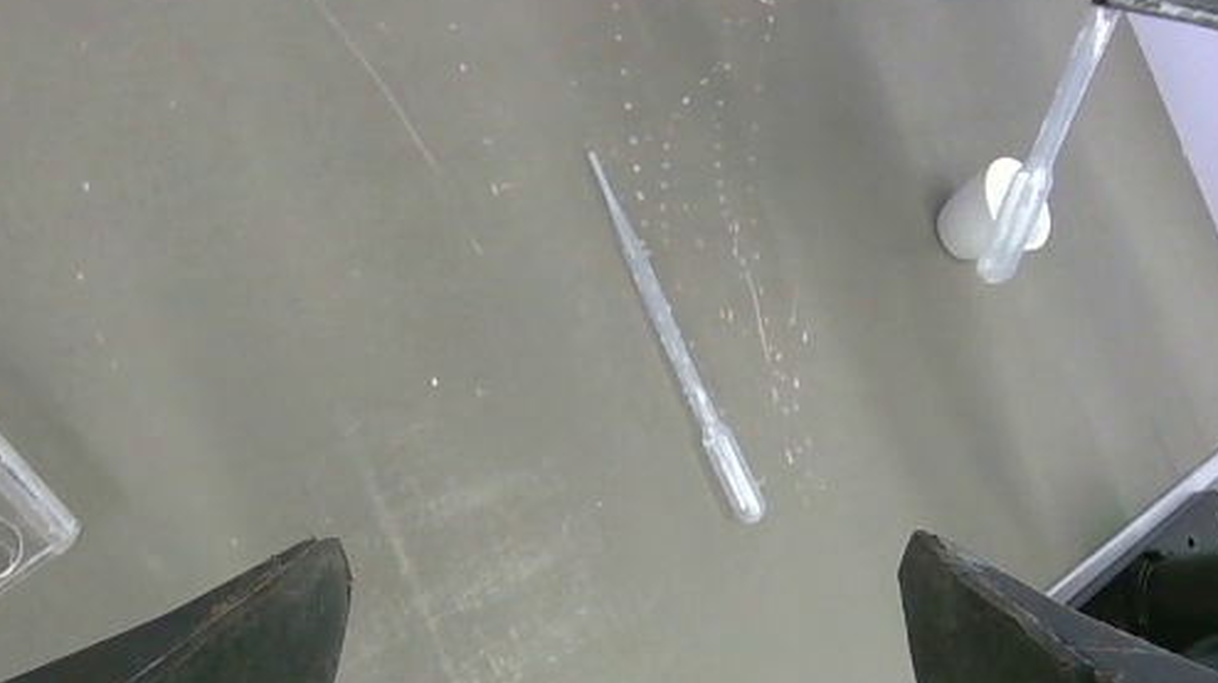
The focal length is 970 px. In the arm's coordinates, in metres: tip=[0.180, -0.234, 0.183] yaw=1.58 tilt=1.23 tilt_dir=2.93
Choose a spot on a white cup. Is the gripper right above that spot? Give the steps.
White cup: at (965, 225)
Where the gripper would land: (333, 641)
Gap right in the image ≈ 0.276 m
Gap up in the image ≈ 0.206 m
Image right, in the arm's axes = (cos(yaw), sin(yaw)) = (cos(1.58), sin(1.58)) = (-0.009, 1.000)
Image up, in the arm's axes = (-sin(yaw), cos(yaw)) = (-1.000, -0.009)
Move = gap right * image right + gap up * image up = 0.276 * (-0.009, 1.000) + 0.206 * (-1.000, -0.009) = (-0.208, 0.274) m
Target = tip + move = (0.180, -0.234) + (-0.208, 0.274) = (-0.028, 0.040) m
Length of the move = sqrt((-0.208)^2 + 0.274^2) = 0.344 m
Lined up (within 0.02 m)? 0.344 >= 0.02, so no
